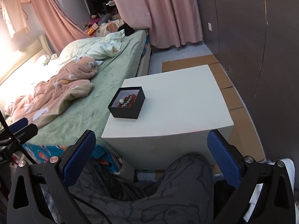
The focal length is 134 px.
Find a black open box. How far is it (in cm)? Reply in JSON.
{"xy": [125, 109], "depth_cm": 45.0}
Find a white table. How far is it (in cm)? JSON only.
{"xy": [181, 104], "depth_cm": 46.1}
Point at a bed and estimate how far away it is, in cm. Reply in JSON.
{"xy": [97, 96], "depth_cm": 66.0}
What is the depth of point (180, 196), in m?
0.257
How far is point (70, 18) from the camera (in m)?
1.651
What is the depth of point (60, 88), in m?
0.747
